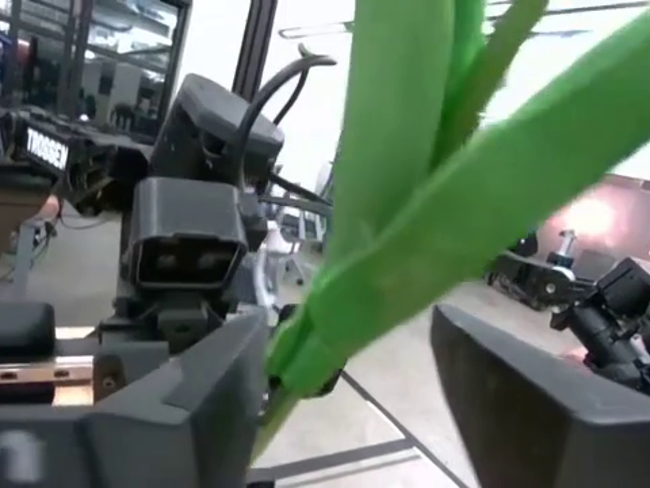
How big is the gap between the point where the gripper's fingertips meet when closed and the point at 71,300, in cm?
308.7

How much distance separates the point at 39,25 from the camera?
3589 mm

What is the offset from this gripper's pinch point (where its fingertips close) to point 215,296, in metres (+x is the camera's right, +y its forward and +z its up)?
(-0.063, 0.114, -0.007)

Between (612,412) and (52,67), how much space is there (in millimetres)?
4607

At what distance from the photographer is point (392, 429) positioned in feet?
7.860

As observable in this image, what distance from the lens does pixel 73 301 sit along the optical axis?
2710mm

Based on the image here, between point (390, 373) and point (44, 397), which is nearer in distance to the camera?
point (44, 397)

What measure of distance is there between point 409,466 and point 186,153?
2.251m

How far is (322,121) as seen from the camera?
461.6 centimetres

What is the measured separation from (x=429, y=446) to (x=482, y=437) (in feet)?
8.399

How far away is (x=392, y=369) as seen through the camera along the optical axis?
123.98 inches

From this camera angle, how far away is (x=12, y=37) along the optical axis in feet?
11.515

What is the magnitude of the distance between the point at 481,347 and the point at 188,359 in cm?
5.2

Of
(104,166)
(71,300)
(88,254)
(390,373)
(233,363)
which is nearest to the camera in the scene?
(233,363)

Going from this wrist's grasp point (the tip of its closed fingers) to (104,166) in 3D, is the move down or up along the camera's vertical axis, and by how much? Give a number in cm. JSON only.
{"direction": "up", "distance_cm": 7.2}

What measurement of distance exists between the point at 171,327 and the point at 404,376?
121.03 inches

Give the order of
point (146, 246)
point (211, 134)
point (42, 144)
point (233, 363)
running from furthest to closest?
1. point (42, 144)
2. point (211, 134)
3. point (146, 246)
4. point (233, 363)

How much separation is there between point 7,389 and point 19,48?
14.540 feet

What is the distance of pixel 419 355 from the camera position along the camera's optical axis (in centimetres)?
349.5

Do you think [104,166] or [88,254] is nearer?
[104,166]

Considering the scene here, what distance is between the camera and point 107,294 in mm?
2941

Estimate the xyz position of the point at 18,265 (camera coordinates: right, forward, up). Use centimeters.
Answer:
(-126.6, 176.4, -8.7)

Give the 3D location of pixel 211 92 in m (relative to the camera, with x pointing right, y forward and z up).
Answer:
(-0.067, 0.259, 0.090)

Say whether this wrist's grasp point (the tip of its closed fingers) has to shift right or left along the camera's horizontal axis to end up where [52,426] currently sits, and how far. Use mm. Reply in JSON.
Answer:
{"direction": "left", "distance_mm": 29}

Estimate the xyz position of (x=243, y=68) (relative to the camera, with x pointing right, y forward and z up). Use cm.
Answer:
(-13.4, 71.5, 28.6)

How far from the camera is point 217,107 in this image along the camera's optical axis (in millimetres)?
247

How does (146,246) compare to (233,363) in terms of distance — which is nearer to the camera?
(233,363)
